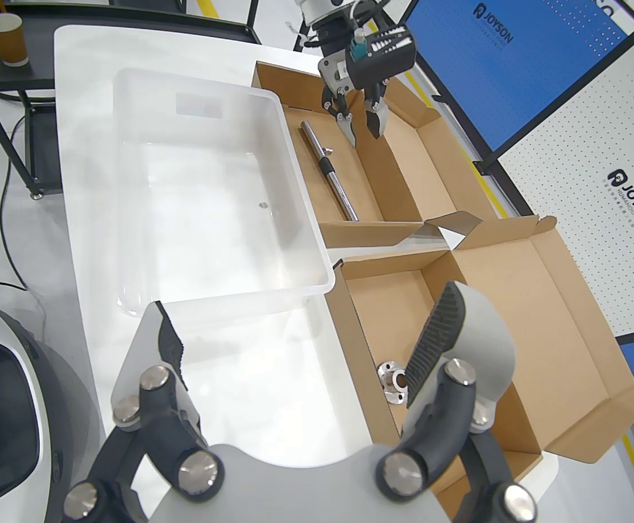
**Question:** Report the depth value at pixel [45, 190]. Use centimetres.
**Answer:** about 88.3 cm

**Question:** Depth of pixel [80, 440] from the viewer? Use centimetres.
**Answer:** about 65.7 cm

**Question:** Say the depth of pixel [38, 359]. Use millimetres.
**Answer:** about 513 mm

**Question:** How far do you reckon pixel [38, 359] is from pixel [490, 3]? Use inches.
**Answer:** about 119.3 in

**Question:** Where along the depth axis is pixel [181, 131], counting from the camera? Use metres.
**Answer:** about 0.394 m

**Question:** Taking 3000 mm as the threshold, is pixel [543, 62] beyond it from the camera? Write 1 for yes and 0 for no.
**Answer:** 0

